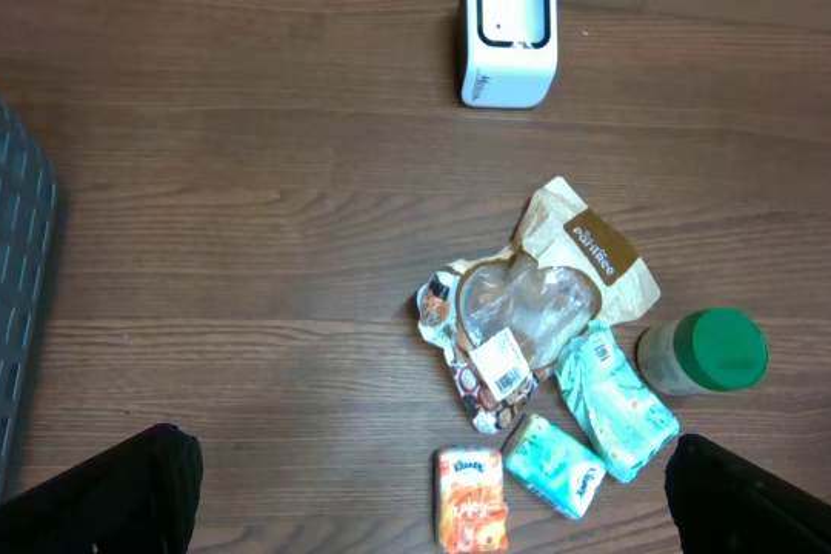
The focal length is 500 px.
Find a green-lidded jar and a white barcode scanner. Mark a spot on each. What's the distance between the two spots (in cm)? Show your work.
Green-lidded jar: pixel (699, 353), depth ≈ 38.6 cm
White barcode scanner: pixel (508, 33), depth ≈ 47.0 cm
Gap in the image plane ≈ 32.0 cm
Depth gap = 47.0 − 38.6 = 8.4 cm
Distance = √(gap in the image plane² + depth gap²) = √(32.0² + 8.4²) = 33.1 cm
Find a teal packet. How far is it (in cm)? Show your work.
Position in the image: (628, 423)
Edges: (568, 346), (652, 458)
Span in pixels = √((652 − 568)² + (458 − 346)²) = 140 px
Actual span ≈ 11.2 cm
Distance = focal length × actual span ÷ span in pixels = 500 × 11.2 ÷ 140 = 40.0 cm
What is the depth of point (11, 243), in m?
0.330
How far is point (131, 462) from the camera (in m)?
0.078
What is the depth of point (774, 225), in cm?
53.4
